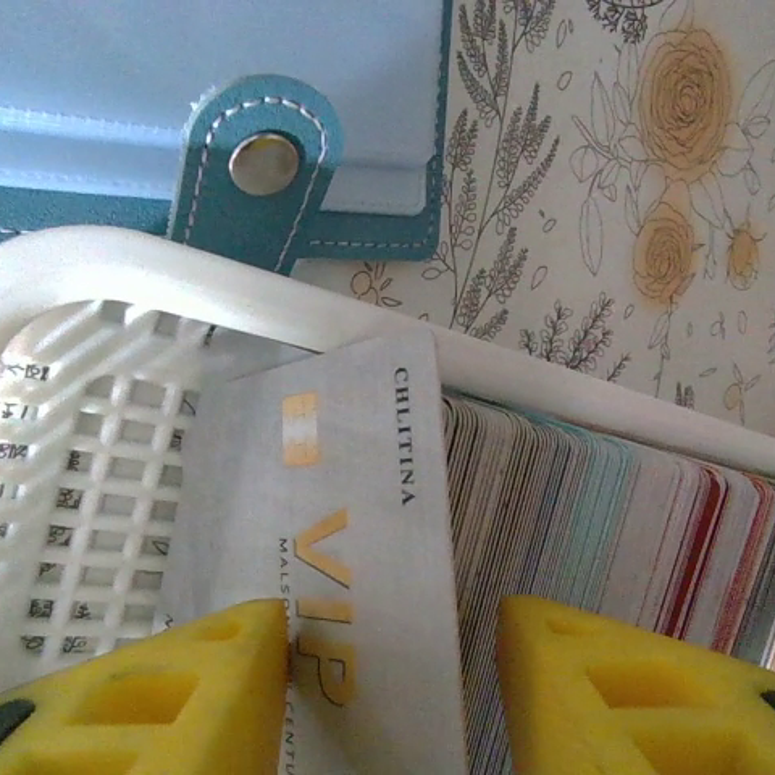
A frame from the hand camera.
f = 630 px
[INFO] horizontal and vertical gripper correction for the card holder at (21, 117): Left by 2 in; up by 3 in
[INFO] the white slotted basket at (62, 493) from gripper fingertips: 3 in
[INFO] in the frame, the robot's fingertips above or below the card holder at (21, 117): Below
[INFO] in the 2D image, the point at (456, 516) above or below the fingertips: Above
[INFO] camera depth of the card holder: 4 in
